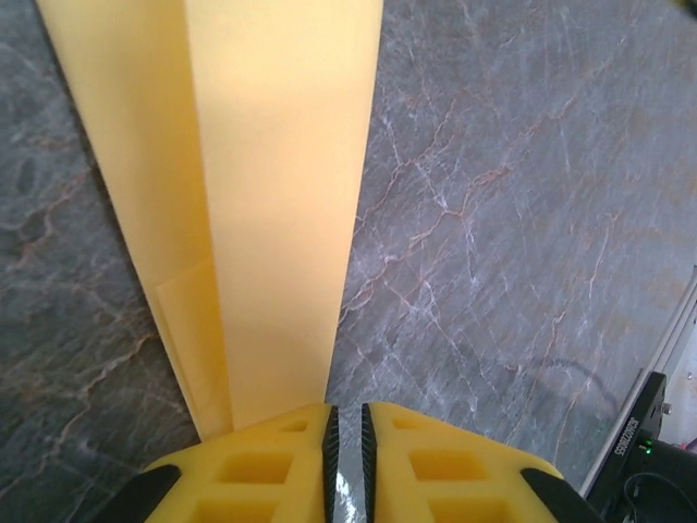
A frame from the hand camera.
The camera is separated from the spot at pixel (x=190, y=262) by 0.067 m.
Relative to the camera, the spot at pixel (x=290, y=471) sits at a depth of 0.063 m.
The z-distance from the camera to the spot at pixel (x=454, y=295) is 0.128 m.
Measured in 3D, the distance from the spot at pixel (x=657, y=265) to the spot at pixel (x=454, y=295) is 0.292 m.
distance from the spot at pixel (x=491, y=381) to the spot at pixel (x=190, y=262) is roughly 0.125 m
